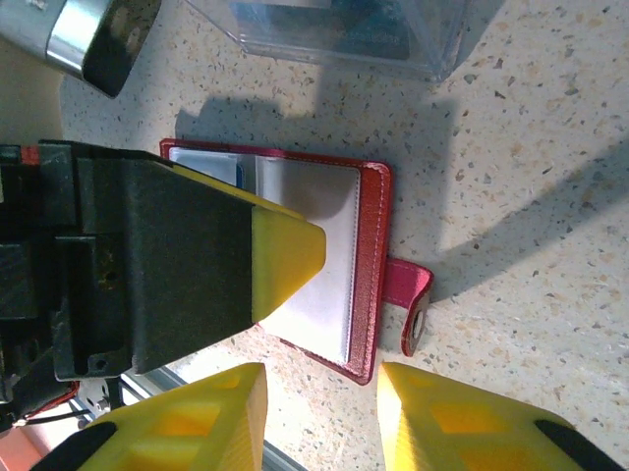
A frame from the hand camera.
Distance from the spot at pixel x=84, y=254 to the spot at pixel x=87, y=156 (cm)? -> 2.5
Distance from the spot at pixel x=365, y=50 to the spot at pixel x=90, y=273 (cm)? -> 12.6
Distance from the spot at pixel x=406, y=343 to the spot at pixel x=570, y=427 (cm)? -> 10.8
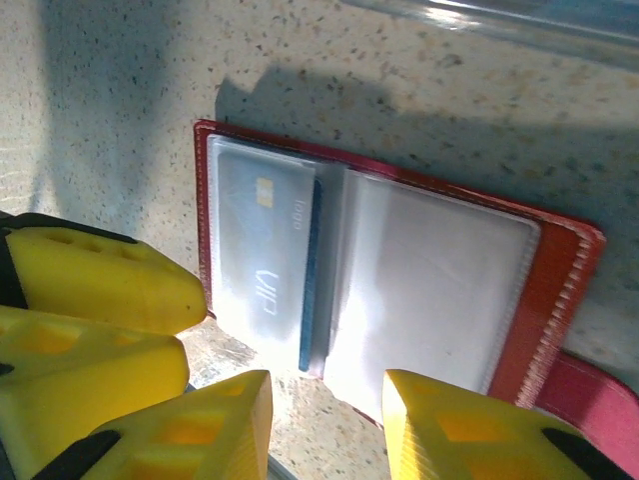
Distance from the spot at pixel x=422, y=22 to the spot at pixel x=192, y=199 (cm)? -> 14.0
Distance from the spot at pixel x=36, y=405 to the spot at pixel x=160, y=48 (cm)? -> 16.6
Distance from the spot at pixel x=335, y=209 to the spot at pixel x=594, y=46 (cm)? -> 8.1
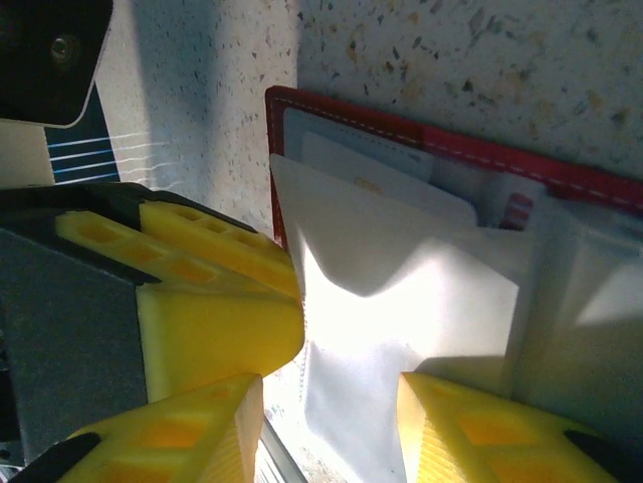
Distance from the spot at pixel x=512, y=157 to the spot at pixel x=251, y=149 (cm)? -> 10.7
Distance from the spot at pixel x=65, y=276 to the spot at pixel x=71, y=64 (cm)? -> 7.1
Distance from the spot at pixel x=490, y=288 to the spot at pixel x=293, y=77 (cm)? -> 8.0
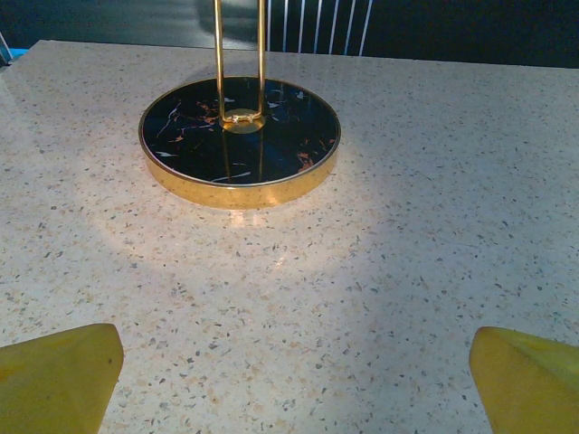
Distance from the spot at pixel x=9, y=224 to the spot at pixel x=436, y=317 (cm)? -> 26.4
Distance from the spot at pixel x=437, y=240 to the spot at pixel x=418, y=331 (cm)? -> 7.1
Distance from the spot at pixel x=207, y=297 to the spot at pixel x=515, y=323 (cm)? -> 17.1
